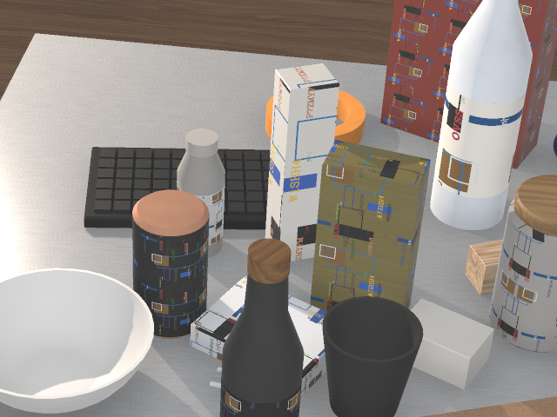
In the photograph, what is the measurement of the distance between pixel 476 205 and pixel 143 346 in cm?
39.5

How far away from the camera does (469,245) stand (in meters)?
1.282

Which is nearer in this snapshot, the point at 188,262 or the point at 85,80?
the point at 188,262

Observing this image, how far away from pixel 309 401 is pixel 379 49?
2336 mm

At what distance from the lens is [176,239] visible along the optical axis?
3.718 ft

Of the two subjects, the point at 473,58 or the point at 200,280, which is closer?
the point at 200,280

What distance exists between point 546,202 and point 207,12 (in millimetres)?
2453

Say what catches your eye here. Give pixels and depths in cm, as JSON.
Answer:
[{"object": "can", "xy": [171, 259], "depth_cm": 114.5}, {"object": "bowl", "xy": [69, 339], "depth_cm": 118.5}]

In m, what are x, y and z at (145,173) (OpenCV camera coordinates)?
(-0.137, -0.036, 1.385)

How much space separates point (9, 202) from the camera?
1.358m

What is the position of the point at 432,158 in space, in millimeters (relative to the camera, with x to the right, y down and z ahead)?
(168, -55, 1468)

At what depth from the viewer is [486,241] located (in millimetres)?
1348

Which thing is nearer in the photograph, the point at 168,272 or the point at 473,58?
the point at 168,272

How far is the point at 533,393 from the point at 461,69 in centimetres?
31.5

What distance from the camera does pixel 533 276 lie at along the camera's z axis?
3.813 feet

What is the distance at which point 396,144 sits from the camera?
4.880 feet

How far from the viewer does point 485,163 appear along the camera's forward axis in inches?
51.79

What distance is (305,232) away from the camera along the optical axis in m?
1.288
